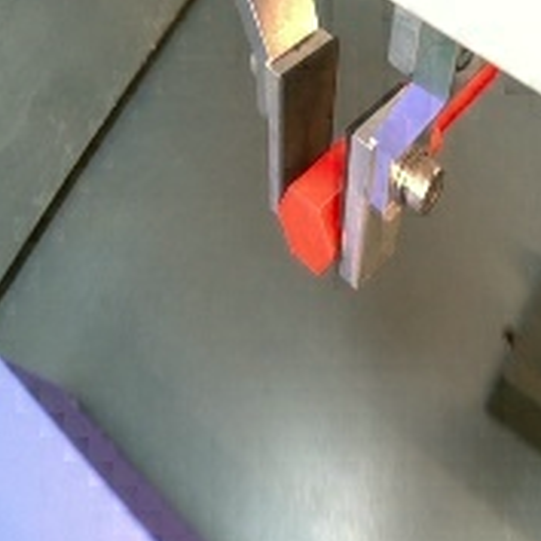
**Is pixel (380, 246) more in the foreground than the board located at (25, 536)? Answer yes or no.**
Yes.

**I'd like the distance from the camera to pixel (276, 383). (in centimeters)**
25.2

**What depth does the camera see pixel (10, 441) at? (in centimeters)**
21.8

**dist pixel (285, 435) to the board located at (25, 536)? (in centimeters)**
12.0

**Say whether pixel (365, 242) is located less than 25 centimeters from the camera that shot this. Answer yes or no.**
Yes.

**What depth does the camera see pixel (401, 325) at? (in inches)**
9.6

